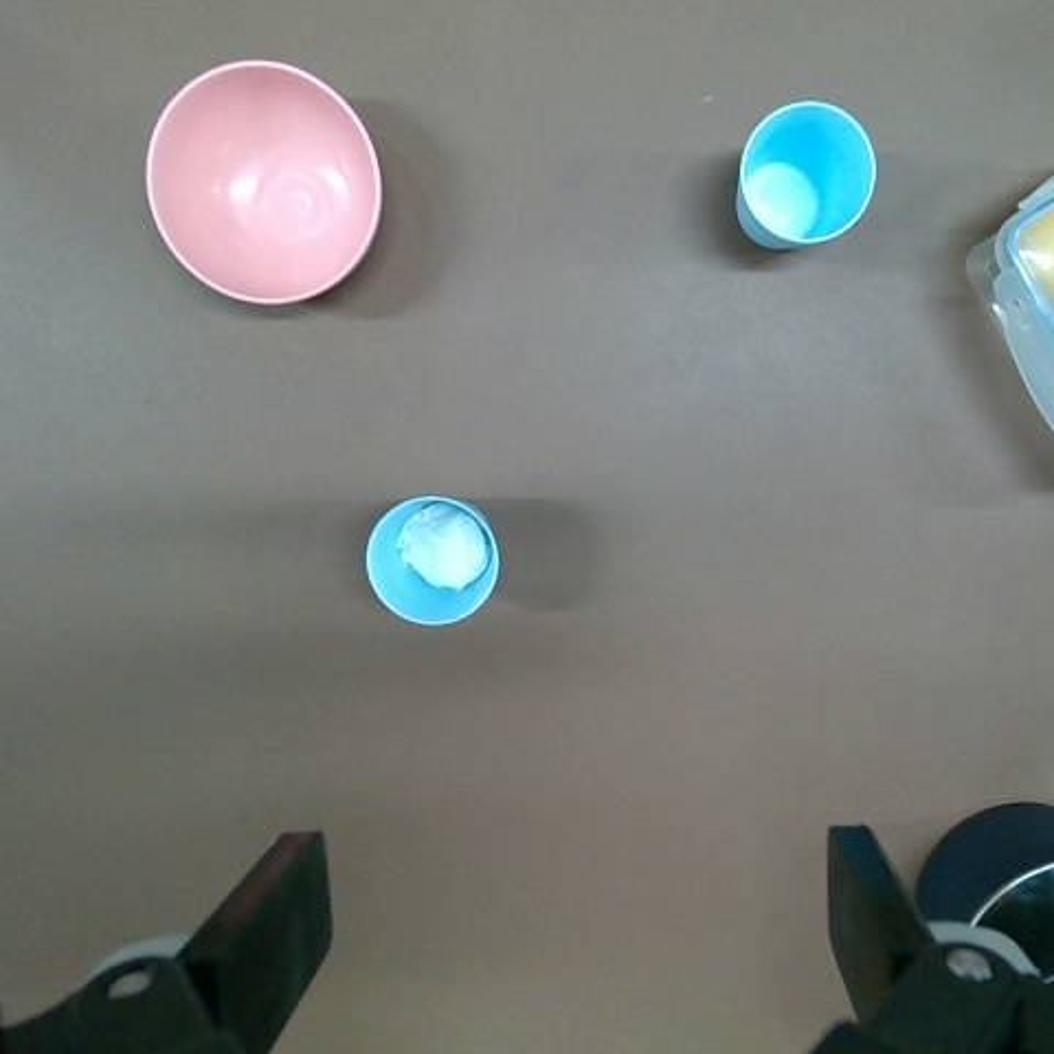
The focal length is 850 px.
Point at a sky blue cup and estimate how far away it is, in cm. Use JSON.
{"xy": [811, 159], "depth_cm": 52.3}
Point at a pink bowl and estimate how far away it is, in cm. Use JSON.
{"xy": [264, 163], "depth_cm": 51.9}
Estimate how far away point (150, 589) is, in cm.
57.2
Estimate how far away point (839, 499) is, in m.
0.580
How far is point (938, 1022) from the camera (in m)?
0.093
